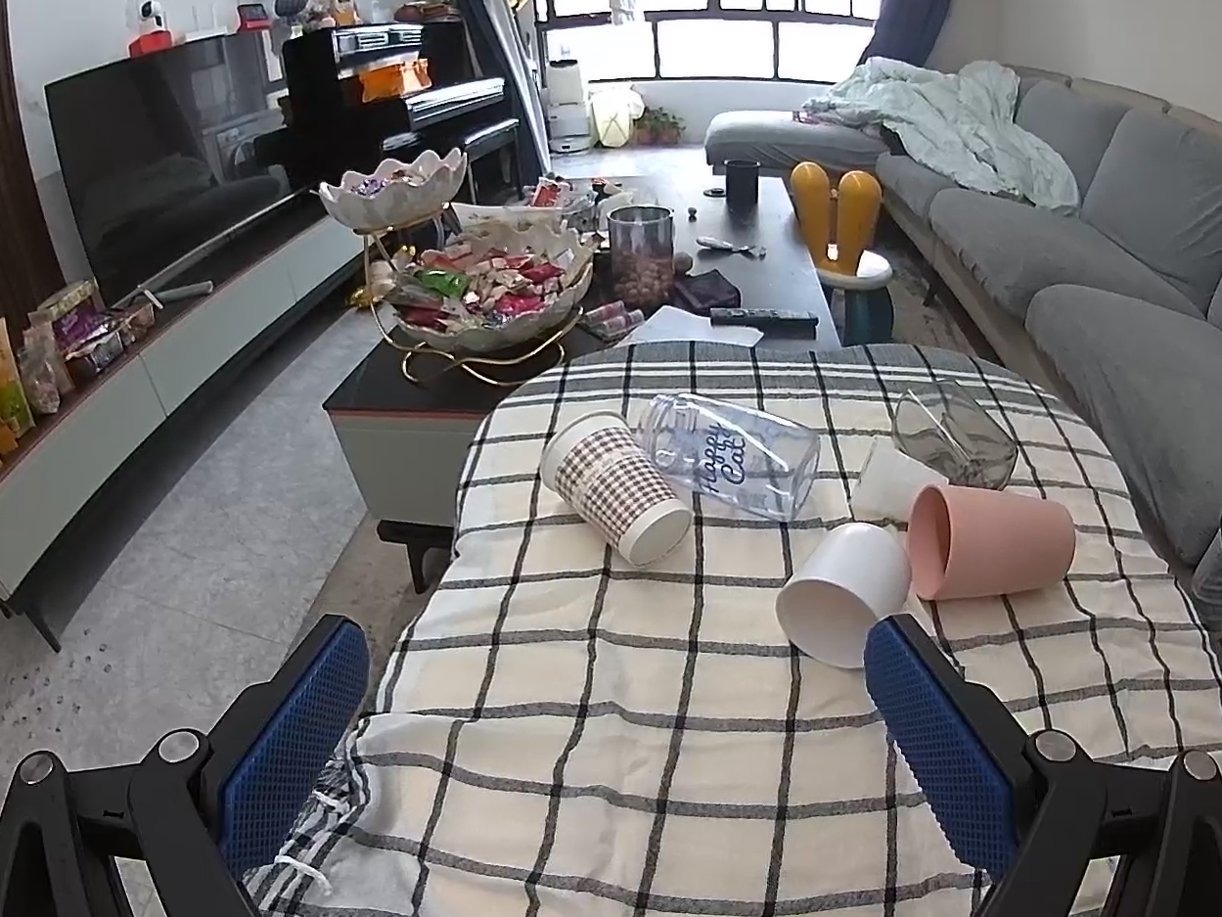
Question: After a quarter turn to the left, which edge would the pink cup at (991, 541) be closer to, the bottom or top?
a. bottom
b. top
Answer: b

Question: If the camera rolled a half turn around its lens axis, which side of the image would the small translucent cup at (885, 478) be on, right or left?
a. right
b. left
Answer: b

Question: Which way should the camera pan to bring the small translucent cup at (885, 478) to the middle of the frame: right or left?
a. right
b. left
Answer: a

Question: Measuring how far the checked paper cup at (612, 485) is from the pink cup at (991, 541), with the tape's end hooked on the checked paper cup at (612, 485), which way does the tape run across the photo: left or right?
a. left
b. right
Answer: b

